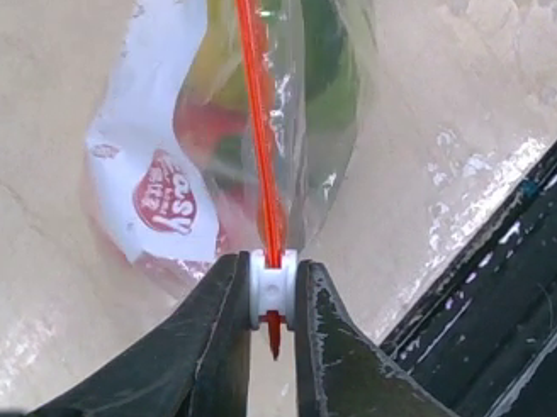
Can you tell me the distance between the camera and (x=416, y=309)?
0.43 m

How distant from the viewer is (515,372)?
42.8cm

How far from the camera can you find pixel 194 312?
4.38 inches

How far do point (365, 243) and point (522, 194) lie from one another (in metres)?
0.10

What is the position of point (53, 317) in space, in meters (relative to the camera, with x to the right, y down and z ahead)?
(-0.119, 0.057, 0.400)

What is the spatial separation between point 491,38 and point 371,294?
0.584 feet

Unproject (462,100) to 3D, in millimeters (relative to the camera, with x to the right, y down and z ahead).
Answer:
(114, -67, 444)

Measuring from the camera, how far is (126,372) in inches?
3.51

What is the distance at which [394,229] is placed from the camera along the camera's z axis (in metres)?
0.43

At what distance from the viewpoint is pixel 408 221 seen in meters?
0.43

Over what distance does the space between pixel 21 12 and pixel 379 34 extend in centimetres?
20.8

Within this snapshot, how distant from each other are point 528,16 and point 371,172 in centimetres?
14.9

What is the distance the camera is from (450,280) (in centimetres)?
43.2

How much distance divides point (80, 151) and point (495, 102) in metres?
0.25

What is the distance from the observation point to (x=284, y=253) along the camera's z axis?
142 millimetres

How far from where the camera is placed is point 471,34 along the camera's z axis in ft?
1.47

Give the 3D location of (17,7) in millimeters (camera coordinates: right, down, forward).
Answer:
(-146, -114, 410)

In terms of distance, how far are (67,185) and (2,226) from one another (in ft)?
0.13
